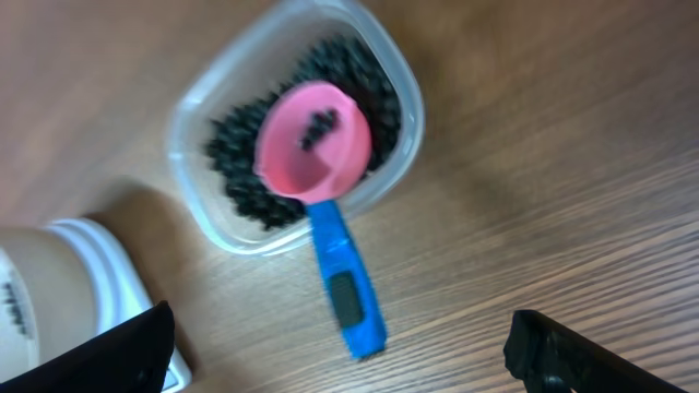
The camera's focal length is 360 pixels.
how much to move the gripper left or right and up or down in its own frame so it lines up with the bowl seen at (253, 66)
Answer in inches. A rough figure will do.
left: 2 in, then up: 2 in
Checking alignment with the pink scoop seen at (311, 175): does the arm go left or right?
left
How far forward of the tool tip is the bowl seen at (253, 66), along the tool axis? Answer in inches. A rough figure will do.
~6 in
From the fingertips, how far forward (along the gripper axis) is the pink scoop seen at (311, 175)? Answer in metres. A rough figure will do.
~0.15 m
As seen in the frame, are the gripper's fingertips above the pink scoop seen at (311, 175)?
no
